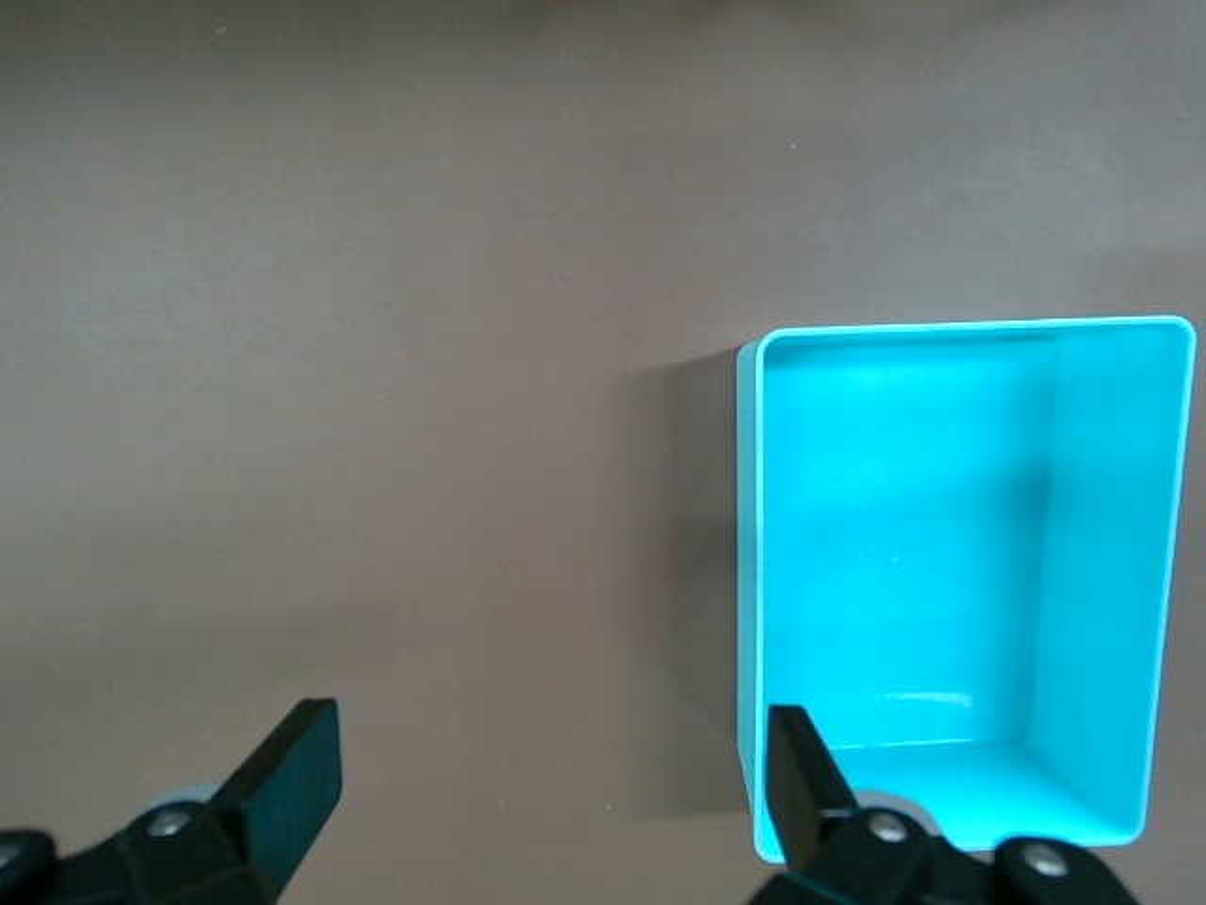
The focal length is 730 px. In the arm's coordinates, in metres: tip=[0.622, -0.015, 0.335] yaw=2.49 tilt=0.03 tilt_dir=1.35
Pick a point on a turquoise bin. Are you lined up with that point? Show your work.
Turquoise bin: at (961, 489)
Spot straight below the gripper: (581, 473)
Offset right in the picture ≈ 0.263 m
Offset up in the picture ≈ -0.015 m
Picture right, in the arm's axes = (cos(yaw), sin(yaw)) = (cos(2.49), sin(2.49)) = (-0.795, 0.606)
Picture up, in the arm's axes = (-sin(yaw), cos(yaw)) = (-0.606, -0.795)
Move = offset right · picture right + offset up · picture up = 0.263 · (-0.795, 0.606) + (-0.015) · (-0.606, -0.795) = (-0.200, 0.171) m
Target = tip + move = (0.622, -0.015) + (-0.200, 0.171) = (0.422, 0.156) m
Length of the move = √((-0.200)² + 0.171²) = 0.263 m
Lined up (within 0.02 m)? 0.263 ≥ 0.02, so no
